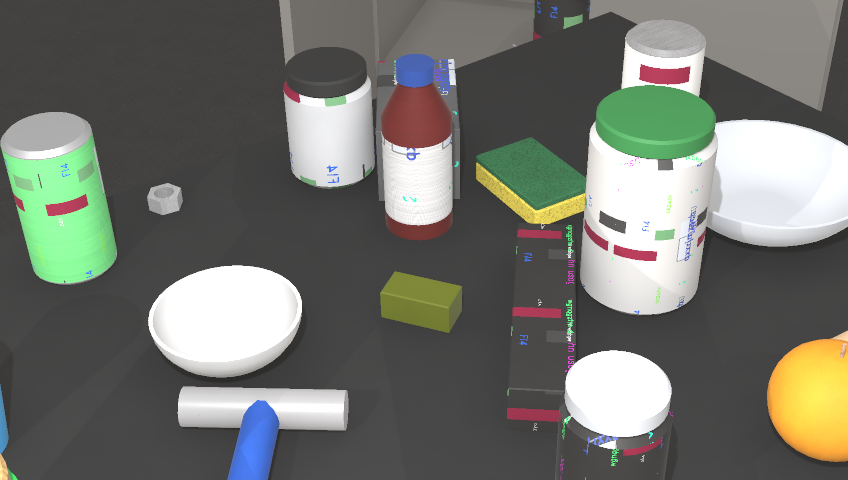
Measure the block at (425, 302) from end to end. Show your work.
Physical size ≈ 6.1 cm
Endpoints: (380, 292), (461, 310)
Size in the image = √((461 − 380)² + (310 − 292)²) = 83 px
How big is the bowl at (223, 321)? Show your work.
Physical size ≈ 10.7 cm
Endpoints: (151, 334), (301, 309)
Size in the image = √((301 − 151)² + (334 − 309)²) = 152 px
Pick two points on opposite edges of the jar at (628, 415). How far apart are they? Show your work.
Physical size ≈ 6.3 cm
Endpoints: (559, 415), (672, 415)
Size in the image = 672 − 559 = 113 px
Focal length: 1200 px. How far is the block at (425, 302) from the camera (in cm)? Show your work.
Distance = focal length × physical size ÷ size in the image = 1200 × 6.1 ÷ 83 = 88.2 cm
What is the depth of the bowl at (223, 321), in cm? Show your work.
Distance = focal length × physical size ÷ size in the image = 1200 × 10.7 ÷ 152 = 84.5 cm
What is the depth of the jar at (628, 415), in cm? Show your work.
Distance = focal length × physical size ÷ size in the image = 1200 × 6.3 ÷ 113 = 66.9 cm
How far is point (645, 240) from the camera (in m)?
0.845
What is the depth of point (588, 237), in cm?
88.2
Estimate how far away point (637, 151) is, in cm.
81.0
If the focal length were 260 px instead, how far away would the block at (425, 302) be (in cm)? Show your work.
Distance = focal length × physical size ÷ size in the image = 260 × 6.1 ÷ 83 = 19.1 cm
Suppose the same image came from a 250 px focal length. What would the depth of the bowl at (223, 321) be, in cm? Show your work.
Distance = focal length × physical size ÷ size in the image = 250 × 10.7 ÷ 152 = 17.6 cm
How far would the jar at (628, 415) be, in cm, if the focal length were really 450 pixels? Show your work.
Distance = focal length × physical size ÷ size in the image = 450 × 6.3 ÷ 113 = 25.1 cm
